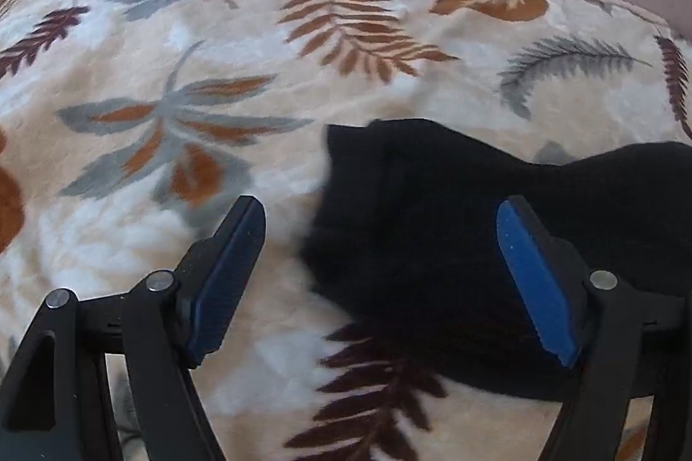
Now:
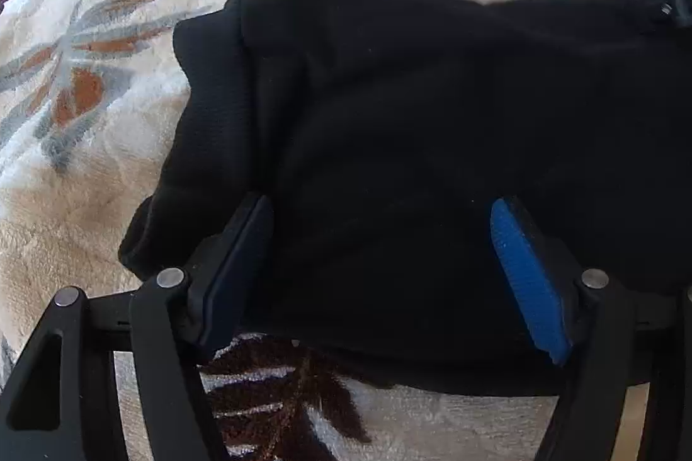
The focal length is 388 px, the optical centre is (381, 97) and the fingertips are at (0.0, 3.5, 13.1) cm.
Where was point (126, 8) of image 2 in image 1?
[228, 96]
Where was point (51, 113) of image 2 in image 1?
[168, 181]
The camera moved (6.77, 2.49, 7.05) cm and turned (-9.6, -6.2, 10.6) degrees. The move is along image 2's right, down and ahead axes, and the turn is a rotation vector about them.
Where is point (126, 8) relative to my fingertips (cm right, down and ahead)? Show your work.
Same point in image 1: (228, 96)
Lens distortion: too large to triangulate
Depth by eye ≈ 18.1 cm
Right of the camera ≈ -14.5 cm
Down from the camera ≈ -5.0 cm
From the fingertips = (right, down, depth) - fingertips = (-14.5, -5.0, 18.1) - (0.0, 3.5, 13.1) = (-14.5, -8.5, 5.0) cm
Is that point where the fingertips would close? no
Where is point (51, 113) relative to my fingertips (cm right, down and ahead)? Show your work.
Same point in image 1: (168, 181)
Lens distortion: too large to triangulate
Depth by eye ≈ 13.3 cm
Right of the camera ≈ -15.6 cm
Down from the camera ≈ 0.7 cm
From the fingertips = (right, down, depth) - fingertips = (-15.6, 0.7, 13.3) - (0.0, 3.5, 13.1) = (-15.6, -2.8, 0.2) cm
Is that point where the fingertips would close? no
